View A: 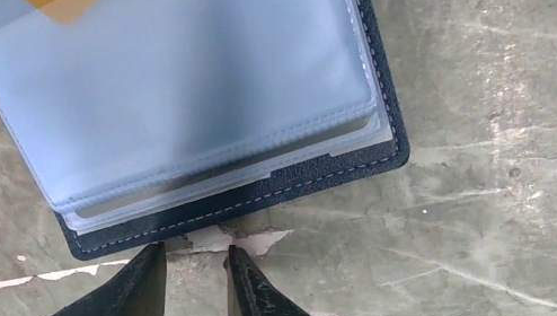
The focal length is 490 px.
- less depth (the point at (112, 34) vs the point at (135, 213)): the point at (112, 34)
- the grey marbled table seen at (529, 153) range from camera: 5.3 in
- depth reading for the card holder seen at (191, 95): 4.6 in
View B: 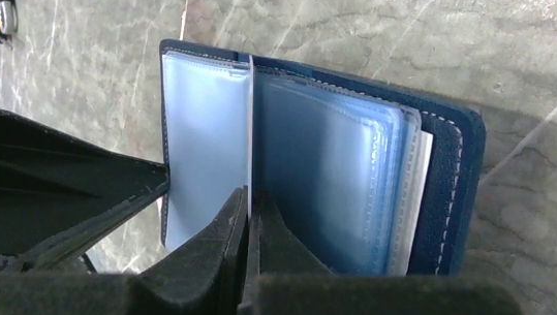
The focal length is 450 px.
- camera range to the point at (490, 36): 4.0 in
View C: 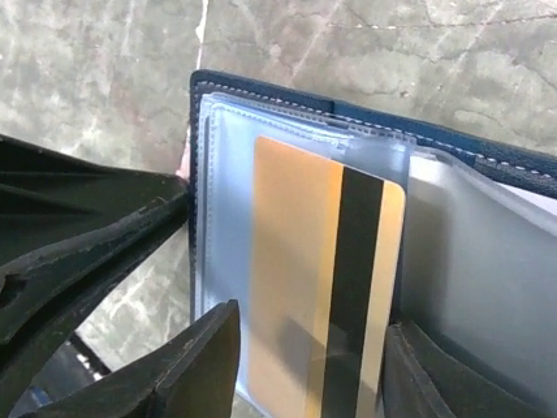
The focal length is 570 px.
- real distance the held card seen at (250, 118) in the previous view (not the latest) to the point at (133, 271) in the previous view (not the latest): 6.8 in
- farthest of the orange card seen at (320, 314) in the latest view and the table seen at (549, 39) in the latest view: the orange card
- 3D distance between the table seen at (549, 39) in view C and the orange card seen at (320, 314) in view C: 3.3 in
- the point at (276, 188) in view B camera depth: 5.9 in
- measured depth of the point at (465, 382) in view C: 3.4 in
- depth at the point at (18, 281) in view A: 6.2 in
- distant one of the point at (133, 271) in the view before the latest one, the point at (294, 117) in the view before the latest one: the point at (133, 271) in the view before the latest one
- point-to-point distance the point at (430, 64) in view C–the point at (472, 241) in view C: 1.7 in
